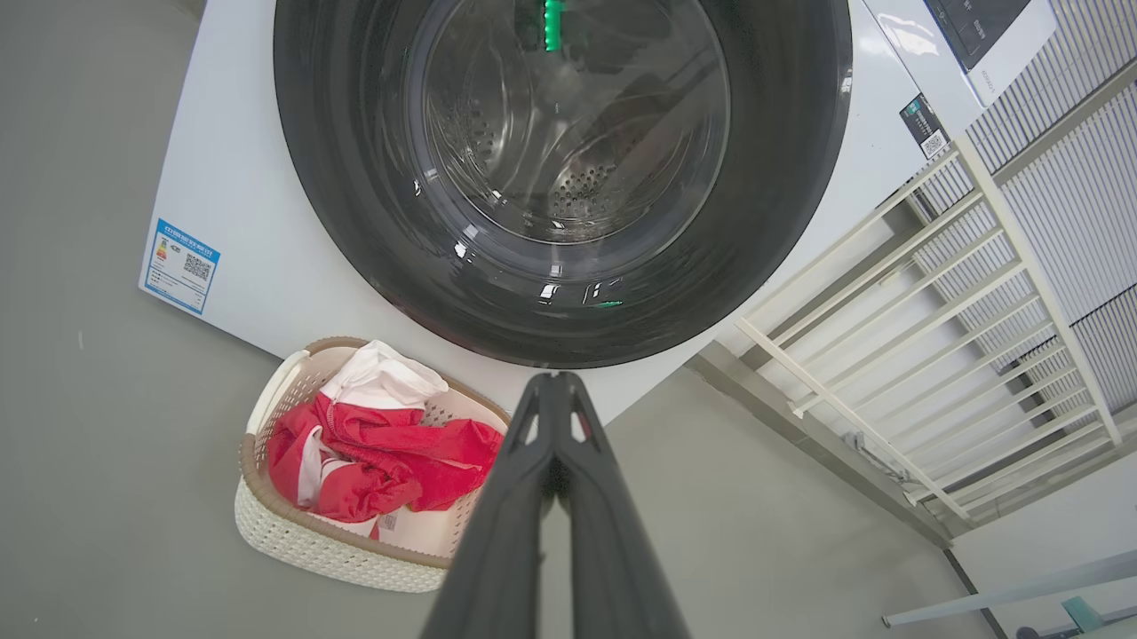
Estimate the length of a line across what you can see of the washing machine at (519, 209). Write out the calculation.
Real span ≈ 76.0 cm
Edge pixels: (155, 209), (870, 209)
Span in the image = 870 - 155 = 715 px
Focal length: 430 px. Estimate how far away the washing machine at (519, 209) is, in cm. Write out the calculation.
Depth = focal length × real span / span in the image = 430 × 76.0 / 715 = 45.7 cm
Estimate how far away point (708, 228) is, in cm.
45.6
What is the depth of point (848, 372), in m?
1.78
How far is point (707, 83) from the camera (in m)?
0.39
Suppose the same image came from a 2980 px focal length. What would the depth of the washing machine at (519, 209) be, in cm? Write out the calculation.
Depth = focal length × real span / span in the image = 2980 × 76.0 / 715 = 316.8 cm
